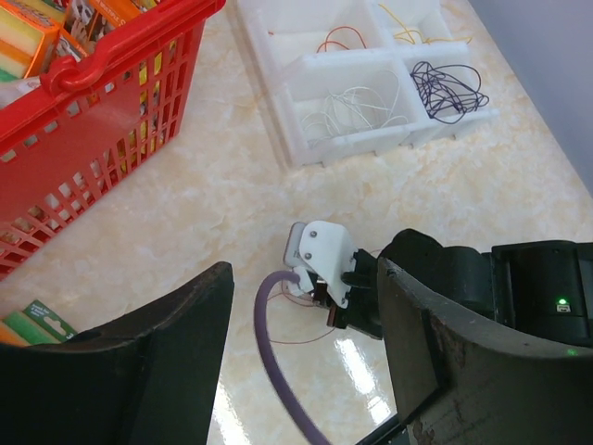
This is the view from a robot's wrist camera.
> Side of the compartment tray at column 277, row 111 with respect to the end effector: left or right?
left
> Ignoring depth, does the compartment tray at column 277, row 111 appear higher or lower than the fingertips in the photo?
higher
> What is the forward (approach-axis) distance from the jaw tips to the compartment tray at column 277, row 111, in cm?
34.3 cm
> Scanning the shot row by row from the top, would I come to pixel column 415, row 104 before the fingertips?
yes
